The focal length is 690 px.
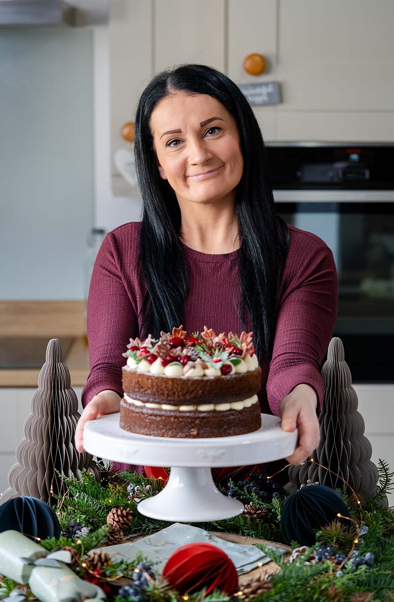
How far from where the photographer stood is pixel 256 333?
1409 mm

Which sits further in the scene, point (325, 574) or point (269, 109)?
point (269, 109)

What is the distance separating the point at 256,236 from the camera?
1.46m

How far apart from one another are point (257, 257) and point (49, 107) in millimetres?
1801

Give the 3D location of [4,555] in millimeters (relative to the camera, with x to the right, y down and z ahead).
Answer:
(-233, 308, 838)

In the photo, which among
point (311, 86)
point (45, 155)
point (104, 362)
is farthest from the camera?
point (45, 155)

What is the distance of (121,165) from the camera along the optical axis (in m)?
2.49

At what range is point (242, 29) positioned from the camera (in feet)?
7.72

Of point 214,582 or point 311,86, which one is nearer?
point 214,582

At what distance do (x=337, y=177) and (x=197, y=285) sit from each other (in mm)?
1167

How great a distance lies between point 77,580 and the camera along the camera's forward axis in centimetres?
79

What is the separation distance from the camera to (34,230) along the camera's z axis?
298 centimetres

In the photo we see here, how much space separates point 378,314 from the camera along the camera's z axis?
2596 millimetres

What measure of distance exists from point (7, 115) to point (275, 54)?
1.20 metres

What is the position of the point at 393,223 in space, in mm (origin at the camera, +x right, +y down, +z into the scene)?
(727, -287, 2559)

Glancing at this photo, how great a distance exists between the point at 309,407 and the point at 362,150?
162 cm

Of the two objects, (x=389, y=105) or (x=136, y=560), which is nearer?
(x=136, y=560)

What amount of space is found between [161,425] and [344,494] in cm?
34

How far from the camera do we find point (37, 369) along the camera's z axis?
2330mm

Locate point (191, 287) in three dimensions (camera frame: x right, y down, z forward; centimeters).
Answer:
(-1, -3, 148)

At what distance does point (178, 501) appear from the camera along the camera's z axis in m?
0.96

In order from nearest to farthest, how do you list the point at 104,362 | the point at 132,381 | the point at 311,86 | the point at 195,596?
the point at 195,596
the point at 132,381
the point at 104,362
the point at 311,86

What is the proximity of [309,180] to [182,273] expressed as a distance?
113cm
